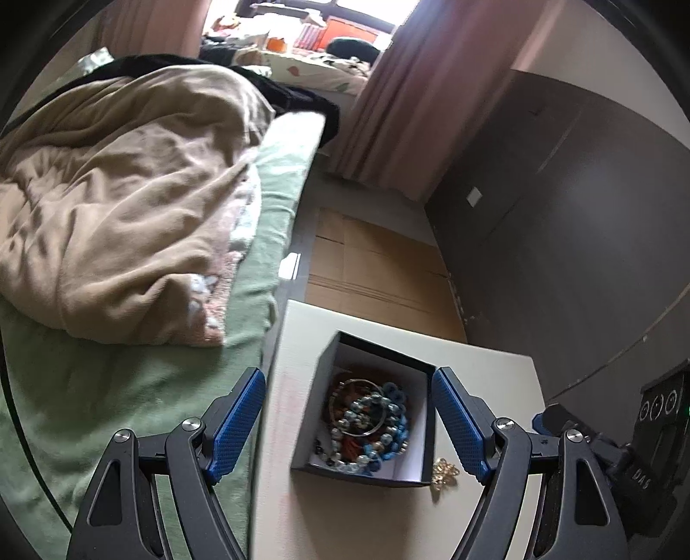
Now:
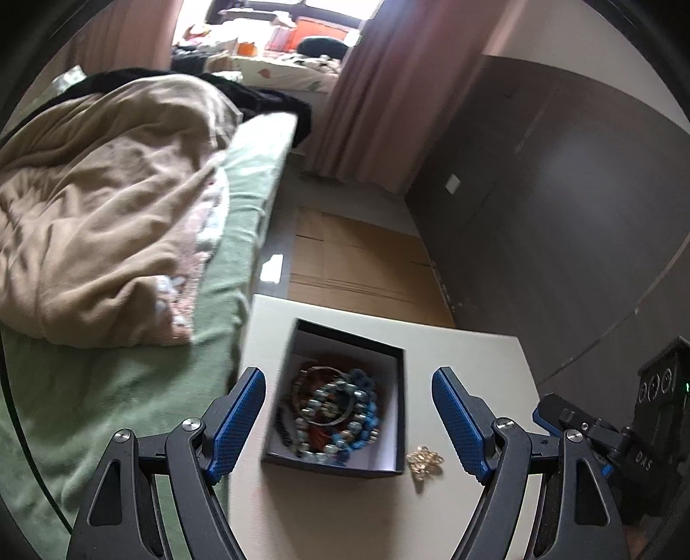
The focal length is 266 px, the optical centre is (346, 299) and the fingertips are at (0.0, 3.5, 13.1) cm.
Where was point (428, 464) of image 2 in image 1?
[445, 475]
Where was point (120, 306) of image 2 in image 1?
[149, 303]
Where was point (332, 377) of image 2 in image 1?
[365, 389]
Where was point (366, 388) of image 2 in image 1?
[398, 402]
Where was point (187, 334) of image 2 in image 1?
[219, 336]
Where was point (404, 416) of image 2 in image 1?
[433, 430]
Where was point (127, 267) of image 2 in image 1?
[159, 262]
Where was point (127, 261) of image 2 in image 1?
[157, 255]
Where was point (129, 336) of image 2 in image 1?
[157, 334]
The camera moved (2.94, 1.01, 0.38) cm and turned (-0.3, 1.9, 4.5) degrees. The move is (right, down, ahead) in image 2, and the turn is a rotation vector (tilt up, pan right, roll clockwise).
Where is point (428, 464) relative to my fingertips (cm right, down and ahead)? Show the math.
Match in image 1: (445, 475)
Lens distortion: too large to triangulate
Depth ≈ 22.5 cm
Right of the camera ≈ 8.3 cm
Down from the camera ≈ 16.9 cm
Offset = (right, down, depth) − fingertips = (8.3, 16.9, 22.5) − (0.0, 3.5, 13.1) = (8.3, 13.4, 9.4) cm
Between the fingers? no
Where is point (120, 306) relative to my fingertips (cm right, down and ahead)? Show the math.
Match in image 1: (149, 303)
Lens distortion: too large to triangulate
Depth ≈ 17.7 cm
Right of the camera ≈ -20.7 cm
Down from the camera ≈ 0.6 cm
Offset = (right, down, depth) − fingertips = (-20.7, 0.6, 17.7) − (0.0, 3.5, 13.1) = (-20.7, -2.9, 4.6) cm
Between the fingers? no
